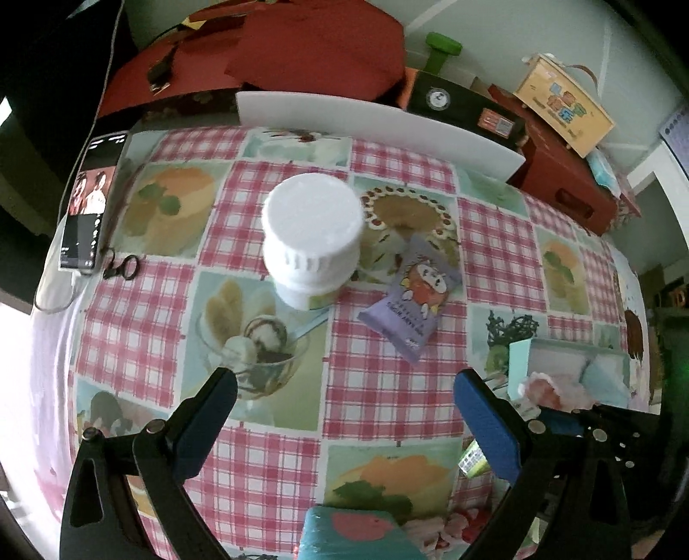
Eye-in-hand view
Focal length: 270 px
**Question:** Which of the two, point <185, 105> or the black clip at <123, 269>, is further from the camera?
**Answer:** point <185, 105>

**Question:** From where the camera sits, does the purple wipes packet at <411, 302> lie nearer than the white board at <375, 129>? Reply YES or NO.
**Answer:** YES

**Question:** Estimate depth: point <209, 502>. Roughly is fine.
**Answer:** 144 mm

**Question:** Tell me if point <415, 474> is farther away than point <408, 119>. Reply YES or NO.
**Answer:** NO

**Question:** How far from the camera would you say point <182, 384> is? Roughly is fine.
**Answer:** 172 mm

**Question:** How far from the camera would you say point <570, 278> is? Roughly is fine.
**Answer:** 263 mm

**Question:** Next, the distance between point <185, 105> and the black clip at <123, 269>. Roughly is fine.
**Answer:** 376 mm

**Question:** From where this photo was taken, how far away is point <432, 339>? Roughly is fine.
**Answer:** 213 mm

